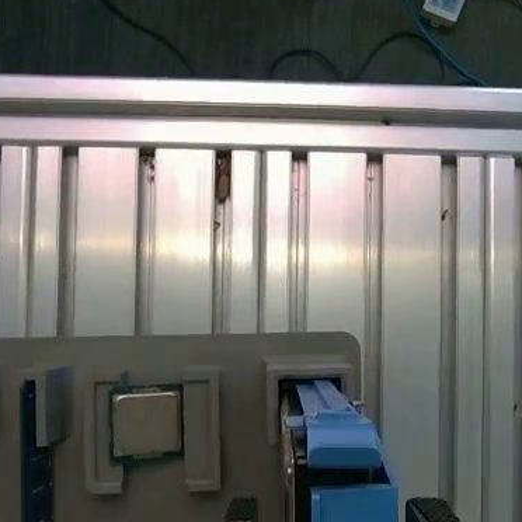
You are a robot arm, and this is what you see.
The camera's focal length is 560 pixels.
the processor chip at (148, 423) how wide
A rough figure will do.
approximately 3 centimetres
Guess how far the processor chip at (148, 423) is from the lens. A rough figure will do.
approximately 27 centimetres
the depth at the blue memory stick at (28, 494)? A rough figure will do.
approximately 25 centimetres
